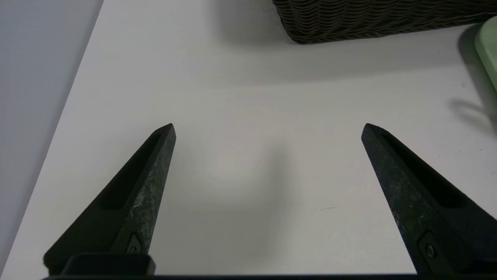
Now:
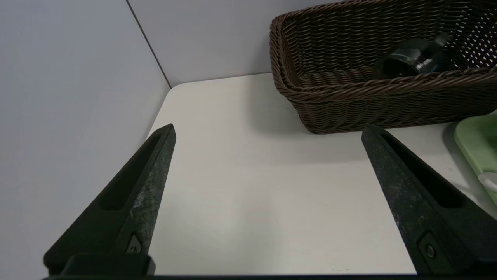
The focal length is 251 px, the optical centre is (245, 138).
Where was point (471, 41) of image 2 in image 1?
out of view
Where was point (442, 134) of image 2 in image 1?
[459, 41]
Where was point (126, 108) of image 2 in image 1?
[43, 12]
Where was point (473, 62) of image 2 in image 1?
out of view
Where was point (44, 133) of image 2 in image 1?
out of view
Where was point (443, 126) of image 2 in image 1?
[462, 29]
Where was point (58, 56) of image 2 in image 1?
out of view
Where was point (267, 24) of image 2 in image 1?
out of view
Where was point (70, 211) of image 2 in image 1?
out of view
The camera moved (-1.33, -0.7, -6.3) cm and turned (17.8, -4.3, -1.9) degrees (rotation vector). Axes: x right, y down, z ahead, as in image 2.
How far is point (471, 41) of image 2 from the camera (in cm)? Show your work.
Match in image 1: out of view, so can't triangulate
Estimated depth: about 34.4 cm
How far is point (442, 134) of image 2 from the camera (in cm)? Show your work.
Match in image 1: (459, 41)
Lens distortion: small
Corrected for the turn = (459, 41) rotated by (-17.8, 4.3, 1.9) degrees = (480, 127)
Parallax in x = 480 - 442 = 38 px
Pixels from centre = 480 - 245 = 235 px
Depth = (focal length * move right - pixels from centre * move ahead) / parallax = (251 * (-1.33) - 235 * (-6.3)) / 38 = (-333.83 - (-1480.5)) / 38 = 1146.67 / 38 = 30.2 cm
